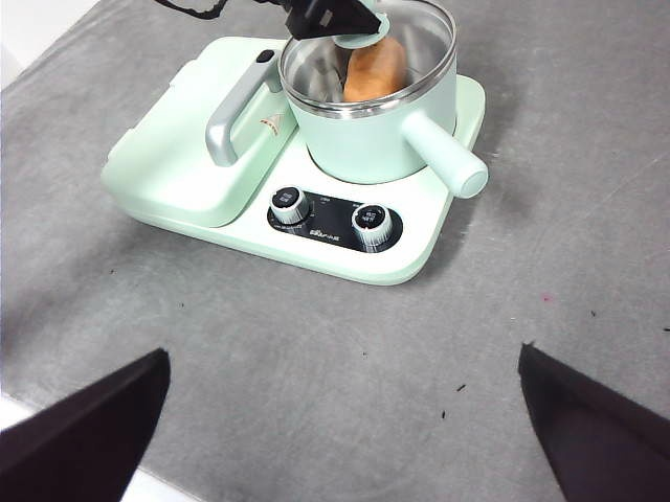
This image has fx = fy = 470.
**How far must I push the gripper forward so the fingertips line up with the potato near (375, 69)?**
13.3 inches from the fingertips.

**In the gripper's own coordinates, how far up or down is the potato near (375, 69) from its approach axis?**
The gripper should go 2.7 inches up.

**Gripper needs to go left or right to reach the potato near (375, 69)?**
Confirmed: right.

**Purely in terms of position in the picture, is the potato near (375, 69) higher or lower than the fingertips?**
In the picture, the potato near (375, 69) appears higher than the fingertips.

